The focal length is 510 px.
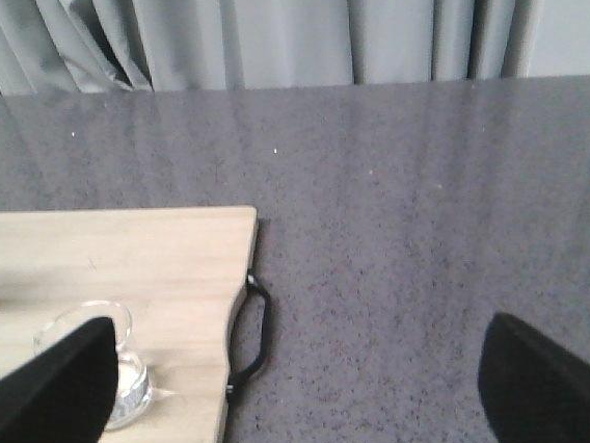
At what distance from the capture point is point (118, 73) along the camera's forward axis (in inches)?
29.25

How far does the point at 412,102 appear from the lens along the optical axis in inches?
26.48

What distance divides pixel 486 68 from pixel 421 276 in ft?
1.436

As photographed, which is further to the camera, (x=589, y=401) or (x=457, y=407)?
(x=457, y=407)

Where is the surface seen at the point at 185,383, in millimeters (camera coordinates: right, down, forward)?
(-68, 100, 319)

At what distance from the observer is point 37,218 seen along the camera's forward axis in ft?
1.551

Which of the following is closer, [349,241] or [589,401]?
[589,401]

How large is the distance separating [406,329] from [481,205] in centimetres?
17.6

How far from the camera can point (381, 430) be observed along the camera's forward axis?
304 millimetres

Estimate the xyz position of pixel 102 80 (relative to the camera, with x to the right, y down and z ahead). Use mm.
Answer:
(-279, -205, 748)

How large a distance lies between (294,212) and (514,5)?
44.1cm

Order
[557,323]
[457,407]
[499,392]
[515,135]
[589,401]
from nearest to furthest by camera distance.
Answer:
1. [589,401]
2. [499,392]
3. [457,407]
4. [557,323]
5. [515,135]

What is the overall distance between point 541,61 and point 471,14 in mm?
118

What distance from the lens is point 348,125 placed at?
0.629m

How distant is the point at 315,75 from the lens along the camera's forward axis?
2.397 feet

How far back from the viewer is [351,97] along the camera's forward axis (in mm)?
696

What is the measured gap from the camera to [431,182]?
1.688 feet

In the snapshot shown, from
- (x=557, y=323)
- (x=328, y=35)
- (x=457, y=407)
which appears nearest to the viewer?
(x=457, y=407)

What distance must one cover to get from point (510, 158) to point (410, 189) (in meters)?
0.127

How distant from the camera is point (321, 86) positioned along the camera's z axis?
734 millimetres

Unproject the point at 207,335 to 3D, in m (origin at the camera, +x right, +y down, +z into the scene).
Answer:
(-0.059, 0.077, 0.349)

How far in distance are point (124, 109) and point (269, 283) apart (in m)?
0.414

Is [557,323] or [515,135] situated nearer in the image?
[557,323]
